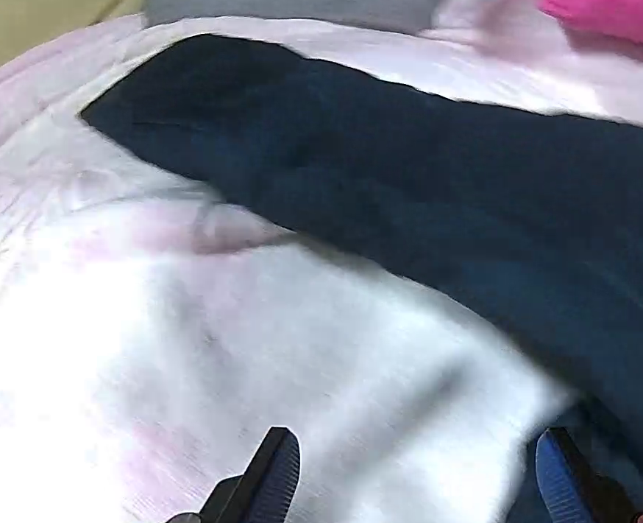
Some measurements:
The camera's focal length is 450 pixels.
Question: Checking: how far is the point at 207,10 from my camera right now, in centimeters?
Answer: Approx. 31.7 cm

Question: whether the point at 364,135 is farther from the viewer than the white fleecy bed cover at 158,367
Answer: Yes

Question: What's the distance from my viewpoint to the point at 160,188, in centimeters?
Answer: Approx. 21.2 cm

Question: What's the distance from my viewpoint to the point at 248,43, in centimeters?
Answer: Approx. 26.8 cm

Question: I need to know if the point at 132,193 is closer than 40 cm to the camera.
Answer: Yes

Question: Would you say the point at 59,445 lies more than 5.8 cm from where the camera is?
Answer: Yes

